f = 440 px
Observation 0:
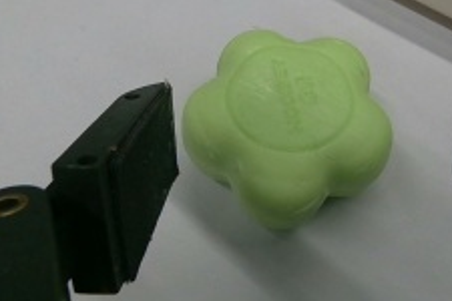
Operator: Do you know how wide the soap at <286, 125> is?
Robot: 0.061 m
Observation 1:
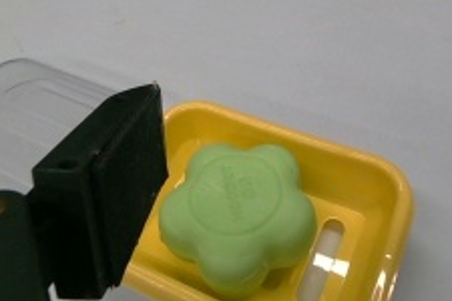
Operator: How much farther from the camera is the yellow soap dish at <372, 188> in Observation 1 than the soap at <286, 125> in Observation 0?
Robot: 0.076 m
